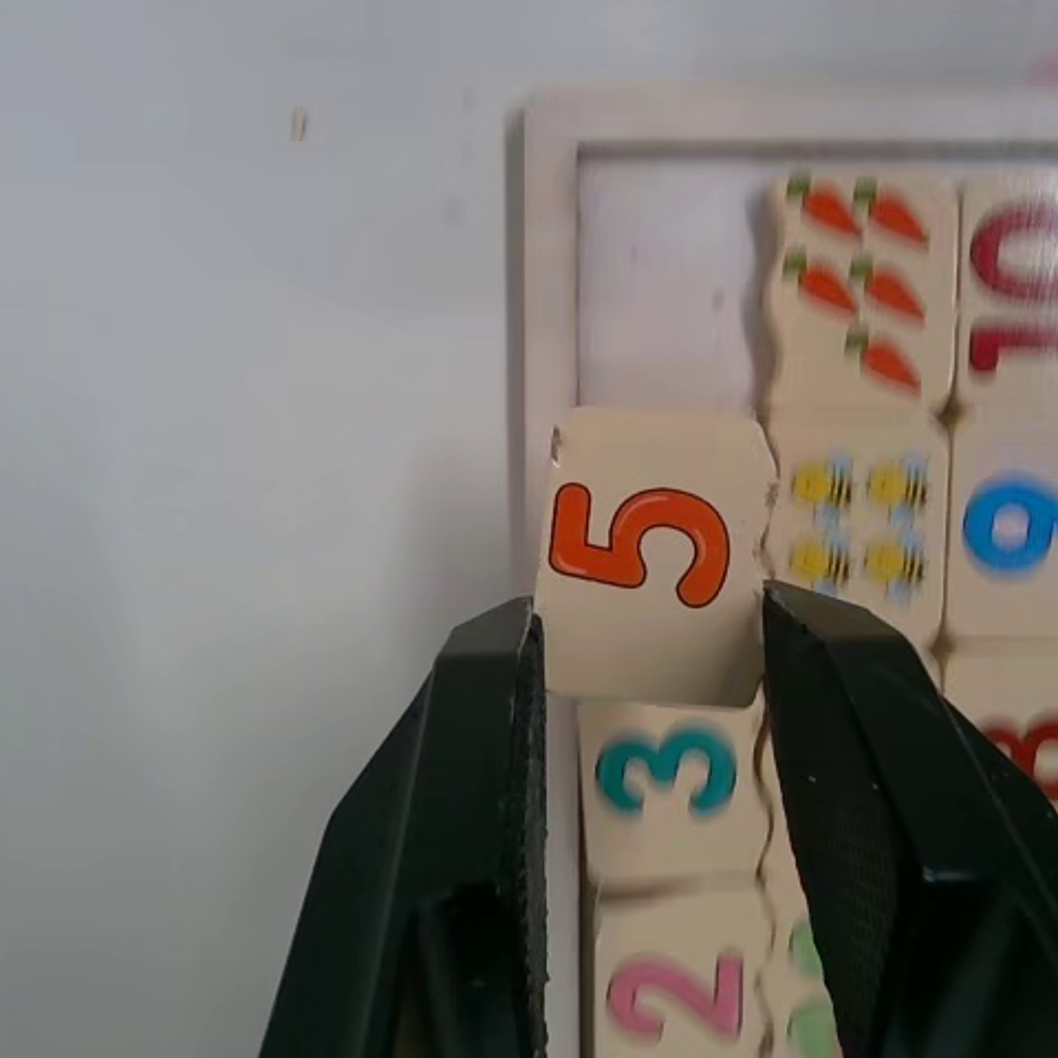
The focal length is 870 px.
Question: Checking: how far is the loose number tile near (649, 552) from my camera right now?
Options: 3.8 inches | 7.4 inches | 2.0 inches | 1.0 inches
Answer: 3.8 inches

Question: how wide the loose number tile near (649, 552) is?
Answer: 1.0 inches

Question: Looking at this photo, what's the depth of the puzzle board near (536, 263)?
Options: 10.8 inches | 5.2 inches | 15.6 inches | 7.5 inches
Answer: 5.2 inches

